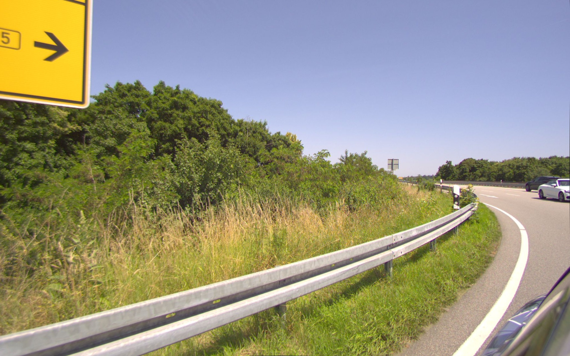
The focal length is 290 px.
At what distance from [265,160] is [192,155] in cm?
415

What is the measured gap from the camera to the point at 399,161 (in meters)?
50.9

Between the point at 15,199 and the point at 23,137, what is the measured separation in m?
17.1

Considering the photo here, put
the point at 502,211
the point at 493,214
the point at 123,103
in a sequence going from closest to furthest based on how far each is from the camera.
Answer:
the point at 493,214, the point at 502,211, the point at 123,103

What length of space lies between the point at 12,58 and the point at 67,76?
0.44 metres

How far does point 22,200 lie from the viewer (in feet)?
19.2

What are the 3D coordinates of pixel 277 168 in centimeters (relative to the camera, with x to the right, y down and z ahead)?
(-16, -25, 1184)

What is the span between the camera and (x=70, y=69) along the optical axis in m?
3.02

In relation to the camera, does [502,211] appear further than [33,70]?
Yes

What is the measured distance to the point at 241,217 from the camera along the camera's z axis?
6.73 metres

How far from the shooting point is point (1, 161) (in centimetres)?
1656

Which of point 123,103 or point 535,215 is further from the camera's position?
point 123,103

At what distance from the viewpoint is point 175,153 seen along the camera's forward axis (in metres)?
8.27

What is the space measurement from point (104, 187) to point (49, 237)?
59.6 inches

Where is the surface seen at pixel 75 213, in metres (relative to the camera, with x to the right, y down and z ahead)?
(-3.59, 0.66, 5.14)

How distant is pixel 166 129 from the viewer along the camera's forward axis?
1154 inches

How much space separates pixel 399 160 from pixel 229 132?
3159 centimetres

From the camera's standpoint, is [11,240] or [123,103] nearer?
[11,240]

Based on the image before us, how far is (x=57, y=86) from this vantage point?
2.97 metres

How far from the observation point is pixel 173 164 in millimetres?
8319

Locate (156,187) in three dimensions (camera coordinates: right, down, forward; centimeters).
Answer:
(-305, 32, 721)

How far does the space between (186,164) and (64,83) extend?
456 cm

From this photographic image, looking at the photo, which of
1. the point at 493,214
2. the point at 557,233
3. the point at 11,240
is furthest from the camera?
the point at 493,214
